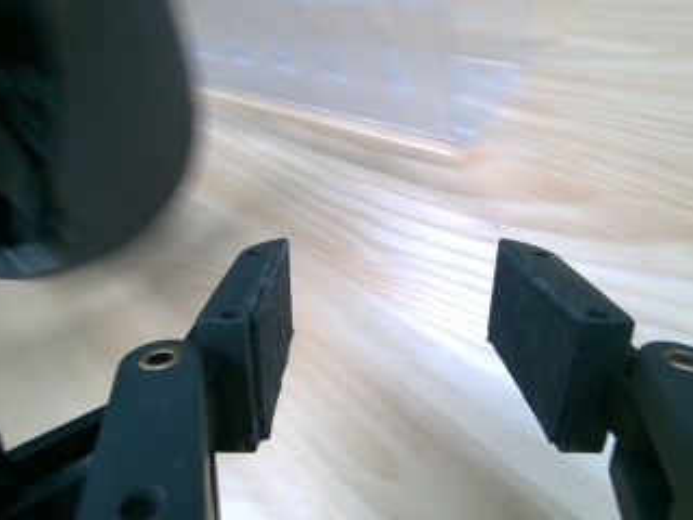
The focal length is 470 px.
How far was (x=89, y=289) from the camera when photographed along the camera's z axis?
0.781 feet

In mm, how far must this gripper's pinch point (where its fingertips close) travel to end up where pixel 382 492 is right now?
70

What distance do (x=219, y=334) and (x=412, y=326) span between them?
0.357ft

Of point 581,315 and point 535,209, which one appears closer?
point 581,315

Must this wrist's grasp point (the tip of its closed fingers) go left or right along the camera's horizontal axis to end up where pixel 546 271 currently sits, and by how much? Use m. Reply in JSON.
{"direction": "right", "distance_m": 0.027}

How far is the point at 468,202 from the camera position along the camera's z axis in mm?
198

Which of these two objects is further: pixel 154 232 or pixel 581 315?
pixel 154 232

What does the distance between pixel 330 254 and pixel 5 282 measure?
19.3 centimetres

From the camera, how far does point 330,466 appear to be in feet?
0.492

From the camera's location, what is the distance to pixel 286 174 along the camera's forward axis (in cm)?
24.5

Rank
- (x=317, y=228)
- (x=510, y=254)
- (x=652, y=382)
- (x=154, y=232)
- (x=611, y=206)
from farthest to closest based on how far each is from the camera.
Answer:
(x=154, y=232), (x=317, y=228), (x=611, y=206), (x=510, y=254), (x=652, y=382)

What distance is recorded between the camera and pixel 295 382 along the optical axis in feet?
0.564

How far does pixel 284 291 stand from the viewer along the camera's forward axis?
10.0cm

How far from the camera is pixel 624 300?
0.506 feet

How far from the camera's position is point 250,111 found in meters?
0.293

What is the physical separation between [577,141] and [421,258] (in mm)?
87

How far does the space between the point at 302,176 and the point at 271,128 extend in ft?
0.174

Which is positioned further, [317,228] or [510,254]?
[317,228]

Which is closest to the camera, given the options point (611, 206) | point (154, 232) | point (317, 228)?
point (611, 206)

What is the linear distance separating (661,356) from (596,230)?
0.382ft

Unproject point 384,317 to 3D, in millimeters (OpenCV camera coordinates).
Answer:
(14, 22, 177)

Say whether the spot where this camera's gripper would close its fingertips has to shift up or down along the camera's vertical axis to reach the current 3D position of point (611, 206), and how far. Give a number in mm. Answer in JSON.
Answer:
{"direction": "up", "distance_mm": 27}

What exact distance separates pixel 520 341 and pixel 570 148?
138 millimetres

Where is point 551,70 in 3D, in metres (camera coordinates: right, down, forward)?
(0.103, -0.095, 0.234)

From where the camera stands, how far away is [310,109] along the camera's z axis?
0.273m

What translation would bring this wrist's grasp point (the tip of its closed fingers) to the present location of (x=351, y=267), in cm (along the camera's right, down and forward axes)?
(-0.8, -0.3, 8.4)

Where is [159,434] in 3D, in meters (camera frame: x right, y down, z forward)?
(-0.022, 0.020, 0.055)
